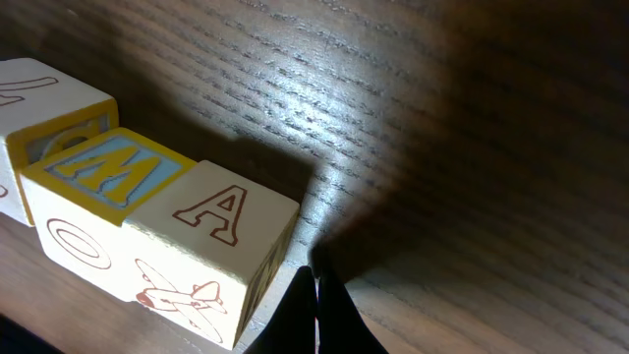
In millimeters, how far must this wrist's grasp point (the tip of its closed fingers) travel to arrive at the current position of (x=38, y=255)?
155

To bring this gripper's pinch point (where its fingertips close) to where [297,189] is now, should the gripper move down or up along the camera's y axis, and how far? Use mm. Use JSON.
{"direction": "up", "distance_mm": 31}

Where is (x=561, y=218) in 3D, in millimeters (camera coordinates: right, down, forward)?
(51, 9, 65)

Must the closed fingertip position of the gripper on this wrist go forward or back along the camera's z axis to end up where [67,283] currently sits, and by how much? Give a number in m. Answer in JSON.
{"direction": "forward", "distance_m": 0.072}

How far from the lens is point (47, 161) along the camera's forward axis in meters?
0.075

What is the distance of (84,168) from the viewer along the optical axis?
3.02 inches

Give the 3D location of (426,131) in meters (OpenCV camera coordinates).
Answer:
(0.023, -0.009, 0.065)

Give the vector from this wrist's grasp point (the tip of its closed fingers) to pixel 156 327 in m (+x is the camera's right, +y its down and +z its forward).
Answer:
(-0.076, 0.040, 0.061)

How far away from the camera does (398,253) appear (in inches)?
3.26

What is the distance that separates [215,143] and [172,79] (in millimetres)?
19

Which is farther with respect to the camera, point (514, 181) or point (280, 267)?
point (280, 267)

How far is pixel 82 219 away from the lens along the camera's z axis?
0.071 m

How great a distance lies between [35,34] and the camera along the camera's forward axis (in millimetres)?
88

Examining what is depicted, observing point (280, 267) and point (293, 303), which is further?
point (280, 267)

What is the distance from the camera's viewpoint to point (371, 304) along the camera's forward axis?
96 mm

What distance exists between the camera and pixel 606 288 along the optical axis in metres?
0.068

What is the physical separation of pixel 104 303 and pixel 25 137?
12.6 centimetres

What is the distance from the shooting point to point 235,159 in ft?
0.282

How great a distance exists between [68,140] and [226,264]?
0.055m

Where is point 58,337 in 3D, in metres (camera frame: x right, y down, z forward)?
(-0.175, 0.112, 0.218)

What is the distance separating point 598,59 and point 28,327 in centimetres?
33.7

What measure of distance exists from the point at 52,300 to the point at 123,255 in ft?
0.553

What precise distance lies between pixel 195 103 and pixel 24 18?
5.5 cm

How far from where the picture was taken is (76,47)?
3.38 inches
